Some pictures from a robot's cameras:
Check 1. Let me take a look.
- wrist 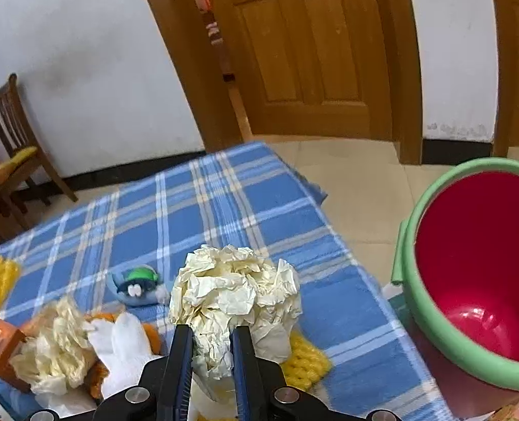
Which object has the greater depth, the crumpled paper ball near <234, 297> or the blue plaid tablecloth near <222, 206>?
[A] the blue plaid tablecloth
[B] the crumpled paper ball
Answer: A
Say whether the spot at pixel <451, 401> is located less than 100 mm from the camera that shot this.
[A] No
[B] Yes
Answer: A
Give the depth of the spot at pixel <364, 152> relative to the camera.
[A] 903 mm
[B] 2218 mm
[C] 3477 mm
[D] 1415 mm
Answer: D
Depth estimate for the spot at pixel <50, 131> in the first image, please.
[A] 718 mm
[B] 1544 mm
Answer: B
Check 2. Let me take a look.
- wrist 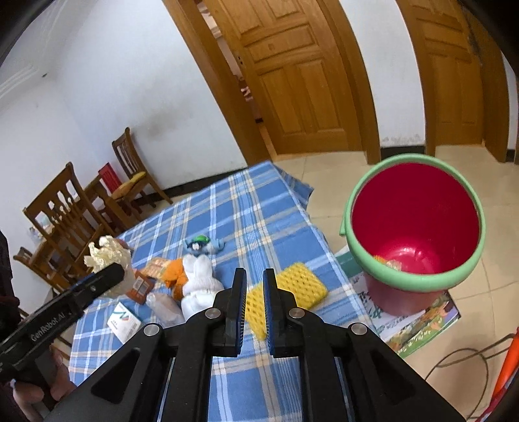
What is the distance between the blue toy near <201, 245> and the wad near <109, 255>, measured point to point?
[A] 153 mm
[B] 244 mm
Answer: A
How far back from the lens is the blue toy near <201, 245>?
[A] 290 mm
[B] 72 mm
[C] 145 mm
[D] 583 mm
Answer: A
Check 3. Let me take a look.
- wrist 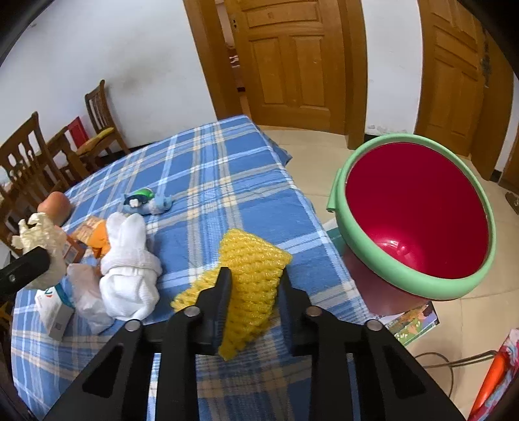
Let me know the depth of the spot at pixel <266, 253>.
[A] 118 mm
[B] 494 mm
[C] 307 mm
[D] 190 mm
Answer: A
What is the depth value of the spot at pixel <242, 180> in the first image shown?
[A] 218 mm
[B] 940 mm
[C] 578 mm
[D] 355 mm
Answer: D
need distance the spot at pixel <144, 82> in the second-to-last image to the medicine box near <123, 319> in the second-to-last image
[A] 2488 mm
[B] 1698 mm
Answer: B
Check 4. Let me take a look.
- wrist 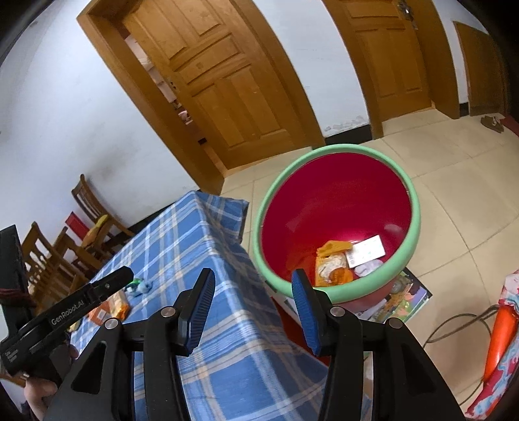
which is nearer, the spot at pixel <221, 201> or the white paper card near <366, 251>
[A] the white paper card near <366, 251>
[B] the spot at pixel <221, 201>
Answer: A
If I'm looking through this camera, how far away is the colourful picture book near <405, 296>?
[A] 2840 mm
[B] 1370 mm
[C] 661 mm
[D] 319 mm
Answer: D
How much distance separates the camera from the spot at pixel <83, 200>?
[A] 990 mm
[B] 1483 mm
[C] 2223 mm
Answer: B
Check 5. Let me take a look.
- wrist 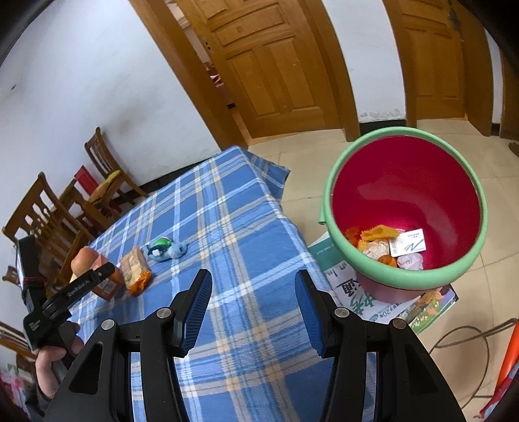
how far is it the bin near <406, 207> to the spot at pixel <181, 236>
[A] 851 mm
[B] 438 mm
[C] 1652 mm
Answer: B
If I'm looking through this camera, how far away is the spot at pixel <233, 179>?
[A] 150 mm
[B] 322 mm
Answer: B
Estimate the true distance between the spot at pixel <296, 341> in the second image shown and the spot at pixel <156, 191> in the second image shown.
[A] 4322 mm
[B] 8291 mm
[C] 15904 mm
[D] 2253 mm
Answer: D
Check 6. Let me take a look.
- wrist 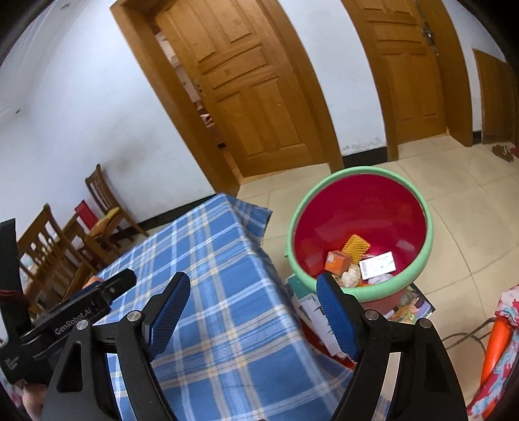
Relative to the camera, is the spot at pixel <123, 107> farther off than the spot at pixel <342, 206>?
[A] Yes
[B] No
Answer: A
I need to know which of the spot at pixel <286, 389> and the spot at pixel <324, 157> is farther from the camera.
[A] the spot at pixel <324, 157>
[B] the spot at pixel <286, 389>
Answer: A
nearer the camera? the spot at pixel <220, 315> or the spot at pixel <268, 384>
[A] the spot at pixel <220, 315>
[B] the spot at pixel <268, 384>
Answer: B
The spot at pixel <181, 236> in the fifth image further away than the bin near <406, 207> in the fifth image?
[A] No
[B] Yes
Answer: A
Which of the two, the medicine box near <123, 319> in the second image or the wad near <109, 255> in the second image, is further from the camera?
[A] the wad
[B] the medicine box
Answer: B
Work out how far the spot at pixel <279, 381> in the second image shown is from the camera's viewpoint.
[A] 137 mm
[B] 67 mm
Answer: A
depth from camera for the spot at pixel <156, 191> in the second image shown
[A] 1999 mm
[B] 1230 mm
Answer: A
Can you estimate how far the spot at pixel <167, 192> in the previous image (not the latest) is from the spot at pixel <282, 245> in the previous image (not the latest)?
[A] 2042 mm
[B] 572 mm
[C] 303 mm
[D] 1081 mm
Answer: C
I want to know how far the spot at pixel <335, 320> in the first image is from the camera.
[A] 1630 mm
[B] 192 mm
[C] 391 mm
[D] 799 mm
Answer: B
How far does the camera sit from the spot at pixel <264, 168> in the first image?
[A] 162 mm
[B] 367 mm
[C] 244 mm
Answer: B
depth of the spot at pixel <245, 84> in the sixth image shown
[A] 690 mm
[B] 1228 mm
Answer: B
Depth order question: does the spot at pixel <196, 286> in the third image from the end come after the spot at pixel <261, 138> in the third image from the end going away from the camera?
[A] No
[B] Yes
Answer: A
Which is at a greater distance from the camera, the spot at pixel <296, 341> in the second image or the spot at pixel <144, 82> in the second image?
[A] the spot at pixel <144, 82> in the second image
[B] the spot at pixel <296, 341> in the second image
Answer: A
